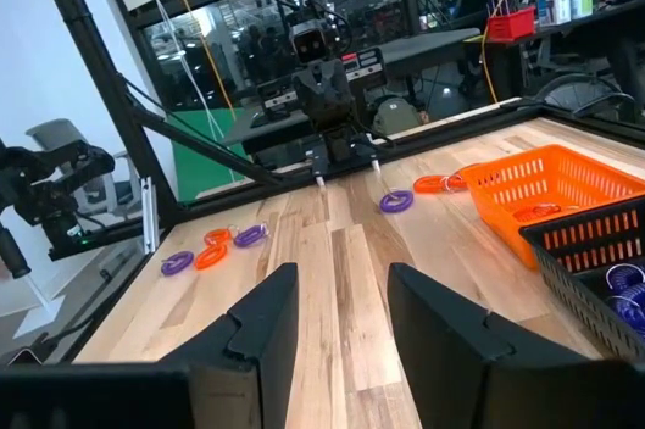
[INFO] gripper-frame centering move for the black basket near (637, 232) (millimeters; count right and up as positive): (249, -70)
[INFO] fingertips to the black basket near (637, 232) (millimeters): 321
